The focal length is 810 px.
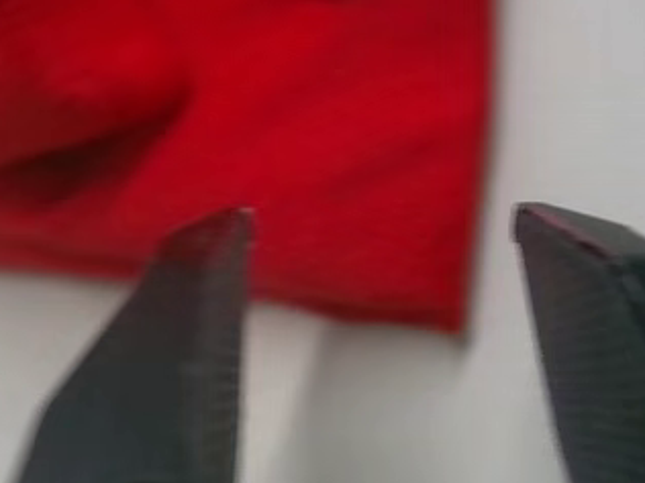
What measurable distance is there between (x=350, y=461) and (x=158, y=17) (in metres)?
0.077

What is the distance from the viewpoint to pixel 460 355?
0.119 meters

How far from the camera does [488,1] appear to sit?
13.5 centimetres

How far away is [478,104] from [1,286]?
0.083 m

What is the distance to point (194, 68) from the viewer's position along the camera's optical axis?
13.0cm

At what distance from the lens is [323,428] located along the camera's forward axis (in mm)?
118

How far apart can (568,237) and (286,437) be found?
0.182 feet

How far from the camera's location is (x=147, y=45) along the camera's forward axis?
0.412ft

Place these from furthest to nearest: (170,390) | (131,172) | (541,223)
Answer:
1. (131,172)
2. (541,223)
3. (170,390)

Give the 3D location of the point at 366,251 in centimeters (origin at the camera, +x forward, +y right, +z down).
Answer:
(11.2, 0.6, 0.1)

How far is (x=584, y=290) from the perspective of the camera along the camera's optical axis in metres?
0.077

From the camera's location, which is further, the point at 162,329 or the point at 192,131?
the point at 192,131

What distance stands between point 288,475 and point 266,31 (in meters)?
0.070

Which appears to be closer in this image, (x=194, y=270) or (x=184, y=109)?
(x=194, y=270)

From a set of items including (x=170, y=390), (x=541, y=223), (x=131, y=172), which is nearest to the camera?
(x=170, y=390)

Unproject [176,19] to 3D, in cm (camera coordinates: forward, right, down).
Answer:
(13.4, -2.5, -3.8)

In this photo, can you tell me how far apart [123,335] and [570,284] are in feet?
0.142

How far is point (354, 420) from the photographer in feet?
0.385

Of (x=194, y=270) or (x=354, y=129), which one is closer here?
(x=194, y=270)

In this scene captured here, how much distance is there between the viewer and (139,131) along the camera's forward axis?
0.127 metres

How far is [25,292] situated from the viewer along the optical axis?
0.130 meters

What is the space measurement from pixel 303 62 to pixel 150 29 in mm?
26

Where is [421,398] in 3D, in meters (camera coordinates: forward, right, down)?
(0.117, 0.014, 0.022)
